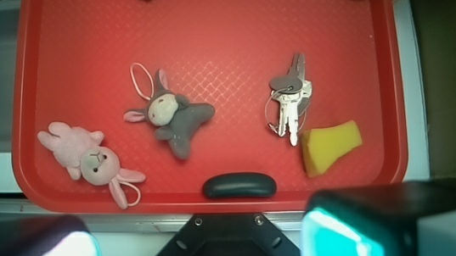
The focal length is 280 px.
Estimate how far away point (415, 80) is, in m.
0.30
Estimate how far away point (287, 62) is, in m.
0.29
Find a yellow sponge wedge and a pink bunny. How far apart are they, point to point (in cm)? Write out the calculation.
Yellow sponge wedge: pixel (331, 147), depth ≈ 27.4 cm
Pink bunny: pixel (86, 160), depth ≈ 25.4 cm
Difference in the image plane ≈ 23.4 cm
Depth difference = 27.4 - 25.4 = 2.0 cm
Straight-line distance = √(difference in the image plane² + depth difference²) = √(23.4² + 2.0²) = 23.5 cm
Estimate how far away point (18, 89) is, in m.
0.27
